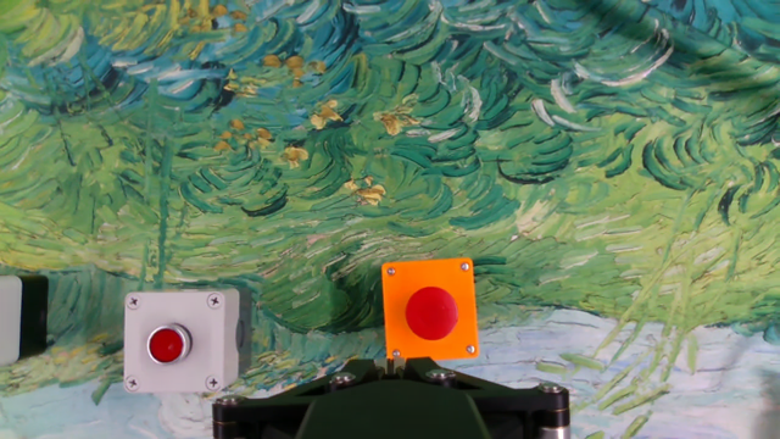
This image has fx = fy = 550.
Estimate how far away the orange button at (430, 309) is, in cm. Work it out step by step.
Actual span ≈ 7.1 cm
Opposite edges: (385, 312), (476, 308)
Span in the image = √((476 − 385)² + (312 − 308)²) = 91 px
Distance = focal length × actual span / span in the image = 550 × 7.1 / 91 = 42.9 cm
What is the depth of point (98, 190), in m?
0.502
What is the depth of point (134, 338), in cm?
41.3
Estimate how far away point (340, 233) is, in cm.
50.0
